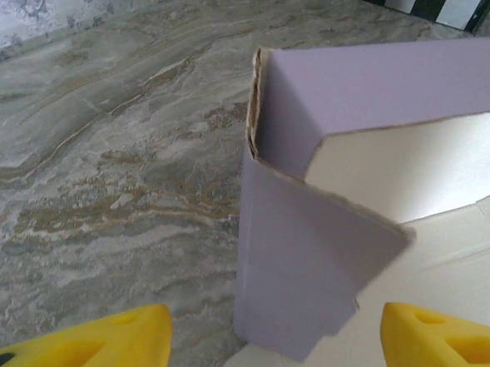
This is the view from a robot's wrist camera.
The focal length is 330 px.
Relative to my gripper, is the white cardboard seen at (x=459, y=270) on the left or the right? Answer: Right
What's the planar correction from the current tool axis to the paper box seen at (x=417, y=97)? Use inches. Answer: Right 1.6 in and up 2.3 in
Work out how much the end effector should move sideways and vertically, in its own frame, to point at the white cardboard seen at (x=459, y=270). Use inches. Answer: Right 5.0 in and down 2.7 in
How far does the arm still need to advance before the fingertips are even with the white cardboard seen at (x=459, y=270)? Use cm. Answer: 11.3 cm
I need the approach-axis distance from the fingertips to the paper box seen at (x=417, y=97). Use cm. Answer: 2.6 cm
